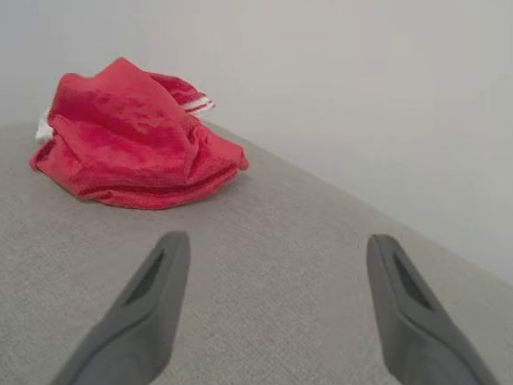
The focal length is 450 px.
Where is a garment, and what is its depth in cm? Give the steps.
Pixel: (131, 152)
Endpoints: (50, 109), (234, 176)
Size in the image = sqrt((234 - 50)^2 + (176 - 109)^2) = 196 px
Actual size ≈ 17.4 cm
Depth = focal length * actual size / size in the image = 450 * 17.4 / 196 = 39.9 cm
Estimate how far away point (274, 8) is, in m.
0.691
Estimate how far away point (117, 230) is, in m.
0.359
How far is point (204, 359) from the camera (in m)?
0.264
